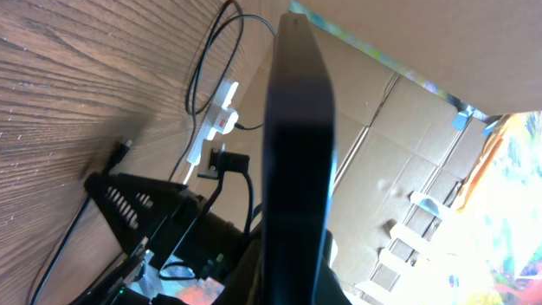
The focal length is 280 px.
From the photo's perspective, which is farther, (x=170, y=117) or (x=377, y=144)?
(x=377, y=144)

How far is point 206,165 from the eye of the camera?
287 millimetres

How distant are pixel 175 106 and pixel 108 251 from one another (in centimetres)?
25.6

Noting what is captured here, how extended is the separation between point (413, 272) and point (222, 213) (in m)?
0.77

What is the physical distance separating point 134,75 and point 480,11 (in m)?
0.63

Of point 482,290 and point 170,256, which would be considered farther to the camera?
point 482,290

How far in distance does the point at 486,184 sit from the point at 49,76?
4.179ft

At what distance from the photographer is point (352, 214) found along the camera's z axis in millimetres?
1049

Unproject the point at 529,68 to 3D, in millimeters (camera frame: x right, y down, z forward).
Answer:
(577, -188, 618)

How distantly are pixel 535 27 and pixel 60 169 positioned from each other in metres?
0.75

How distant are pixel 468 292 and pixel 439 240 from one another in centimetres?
25.3

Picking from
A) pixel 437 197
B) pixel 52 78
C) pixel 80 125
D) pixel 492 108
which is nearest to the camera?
pixel 52 78

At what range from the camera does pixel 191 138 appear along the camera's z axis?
1.772 feet

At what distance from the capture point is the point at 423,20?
64.4 centimetres

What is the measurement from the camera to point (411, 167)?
1.02 metres

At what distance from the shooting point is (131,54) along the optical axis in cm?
23.3

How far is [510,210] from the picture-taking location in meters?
1.03

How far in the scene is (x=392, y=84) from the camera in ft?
3.24

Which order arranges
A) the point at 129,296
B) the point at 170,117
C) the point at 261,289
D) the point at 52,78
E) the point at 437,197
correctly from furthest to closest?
the point at 437,197, the point at 129,296, the point at 170,117, the point at 52,78, the point at 261,289

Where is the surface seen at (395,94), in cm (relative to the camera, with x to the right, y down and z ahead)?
(44.1, -20.7, 99.1)

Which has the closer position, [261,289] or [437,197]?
[261,289]

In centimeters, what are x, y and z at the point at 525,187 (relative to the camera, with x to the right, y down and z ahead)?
(93.9, 13.0, 102.3)

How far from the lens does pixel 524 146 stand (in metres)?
1.00
